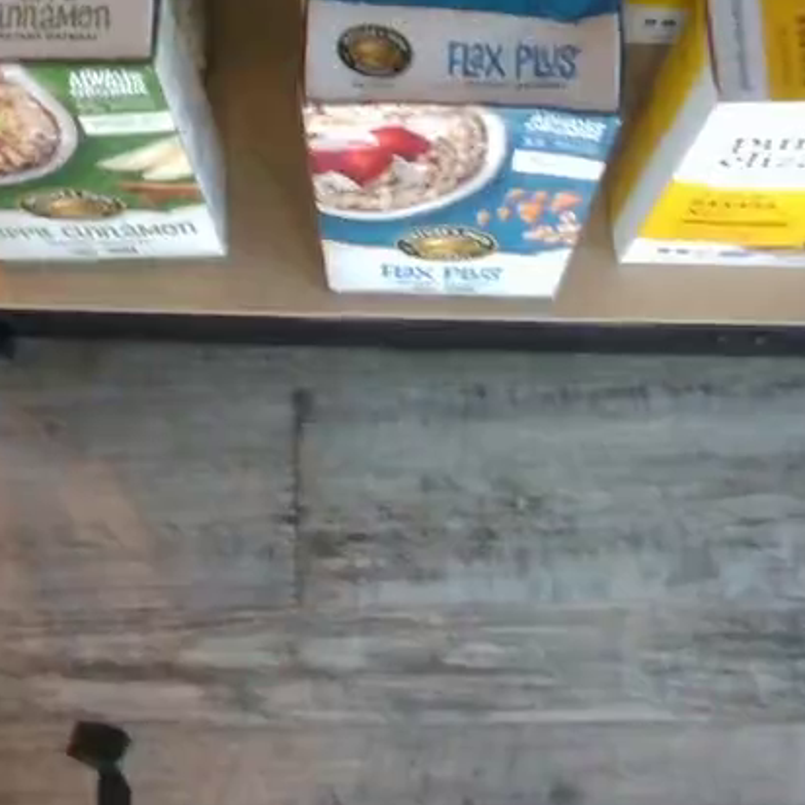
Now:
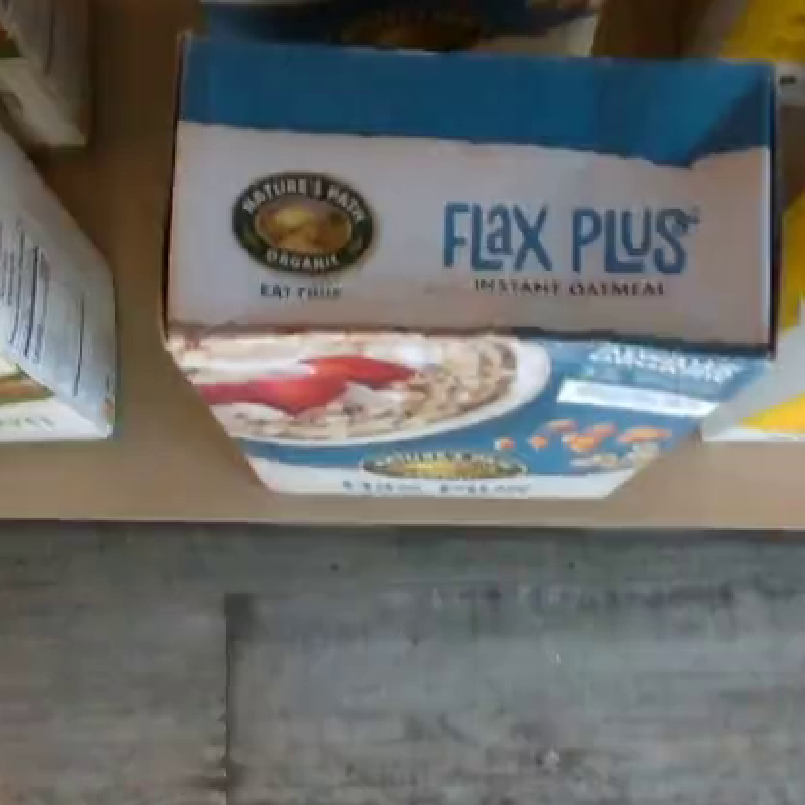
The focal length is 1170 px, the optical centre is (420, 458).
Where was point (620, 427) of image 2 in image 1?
[551, 194]
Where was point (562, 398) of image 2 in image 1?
[514, 167]
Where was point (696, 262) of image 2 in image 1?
[581, 71]
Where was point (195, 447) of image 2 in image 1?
[281, 265]
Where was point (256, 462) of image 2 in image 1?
[329, 251]
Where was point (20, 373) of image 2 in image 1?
[192, 175]
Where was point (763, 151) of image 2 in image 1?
[614, 15]
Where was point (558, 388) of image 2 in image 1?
[511, 158]
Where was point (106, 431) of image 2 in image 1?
[223, 250]
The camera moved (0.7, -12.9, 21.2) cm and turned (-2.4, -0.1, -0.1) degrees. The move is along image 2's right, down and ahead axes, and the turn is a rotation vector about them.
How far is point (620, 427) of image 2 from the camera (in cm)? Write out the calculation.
In image 1: (551, 194)
Lens distortion: small
Corrected for the turn = (551, 194) rotated by (2.4, 0.1, 0.1) degrees = (555, 142)
Parallax in y = 142 - 427 = -285 px
Pixels from centre = 142 - 458 = -316 px
Depth = (focal length * move down - pixels from centre * move ahead) / parallax = (1170 * (-12.9) - (-316) * 21.2) / (-285) = (-15093 - (-6699.2)) / (-285) = -8393.8 / (-285) = 29.5 cm
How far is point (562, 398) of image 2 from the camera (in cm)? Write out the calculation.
In image 1: (514, 167)
Lens distortion: small
Corrected for the turn = (514, 167) rotated by (2.4, 0.1, 0.1) degrees = (518, 115)
Parallax in y = 115 - 398 = -283 px
Pixels from centre = 115 - 458 = -343 px
Depth = (focal length * move down - pixels from centre * move ahead) / parallax = (1170 * (-12.9) - (-343) * 21.2) / (-283) = (-15093 - (-7271.6)) / (-283) = -7821.4 / (-283) = 27.6 cm
